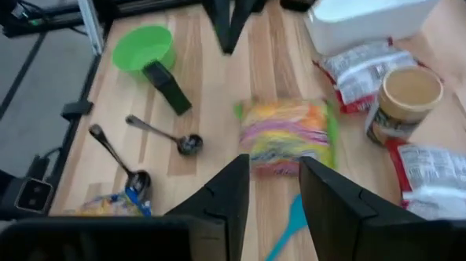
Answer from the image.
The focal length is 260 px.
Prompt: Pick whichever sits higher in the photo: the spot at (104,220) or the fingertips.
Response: The fingertips are higher in the photo.

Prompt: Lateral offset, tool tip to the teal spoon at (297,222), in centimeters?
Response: 4.6 cm to the right, more or less.

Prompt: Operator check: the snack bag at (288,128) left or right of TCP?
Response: I'm going with right.

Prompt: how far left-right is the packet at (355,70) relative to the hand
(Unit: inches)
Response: About 5.5 in to the right.

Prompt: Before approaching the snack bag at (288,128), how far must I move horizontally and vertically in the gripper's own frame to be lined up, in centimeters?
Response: Move the gripper 3.8 cm to the right and 7.0 cm down.

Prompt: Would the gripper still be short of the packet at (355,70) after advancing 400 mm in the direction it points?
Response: No

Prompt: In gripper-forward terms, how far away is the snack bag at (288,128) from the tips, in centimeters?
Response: 22.2 cm forward.

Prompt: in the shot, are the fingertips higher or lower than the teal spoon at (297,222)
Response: The fingertips are higher in the shot.

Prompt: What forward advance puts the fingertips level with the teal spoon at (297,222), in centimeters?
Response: About 16.0 cm, forward only.

